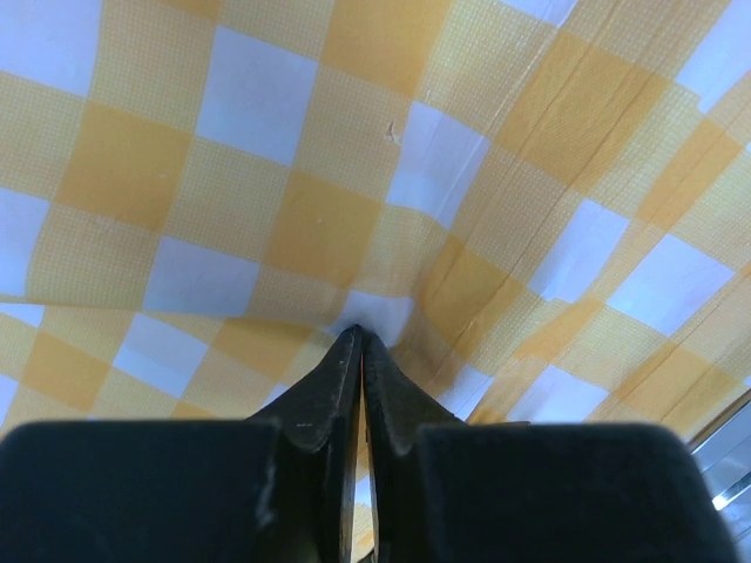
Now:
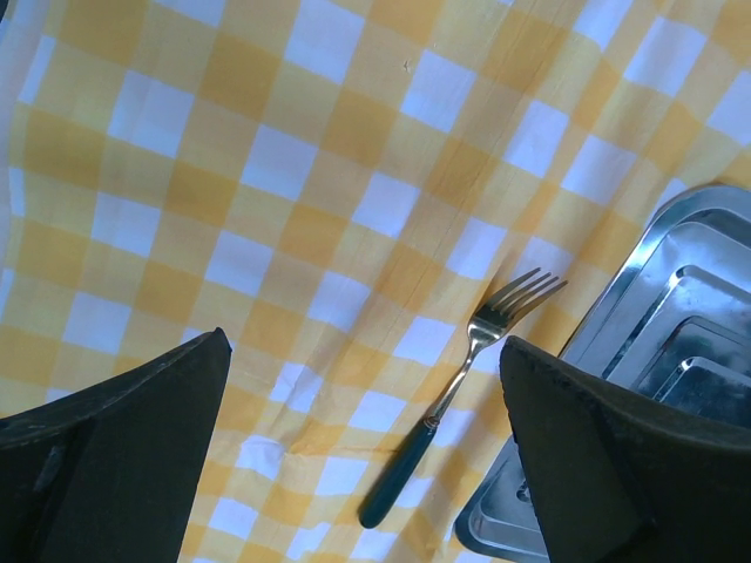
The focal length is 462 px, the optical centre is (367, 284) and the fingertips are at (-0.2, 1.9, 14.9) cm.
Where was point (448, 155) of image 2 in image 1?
[445, 261]
